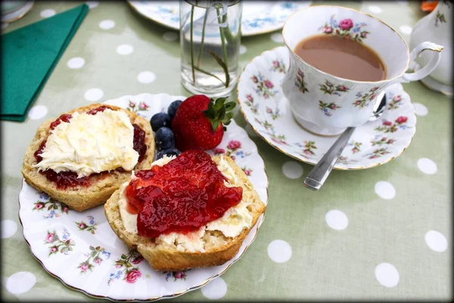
Relative to the camera, is the strawberry farther off than the point at 135,53? no
depth check: the saucer located at 308,143 vs the white floral plate located at 101,246, which is farther the saucer
Measured from the camera, is the scone half with jam located at 186,211 farther than the point at 14,42? no
The teacup: more than 27 cm from the lens or not? yes
What distance separates the point at 247,79 from the camera? In centimetres, please. ~46.7 cm
How much distance separates the camera from the point at 384,143? In centimetres, please. ~43.9 cm
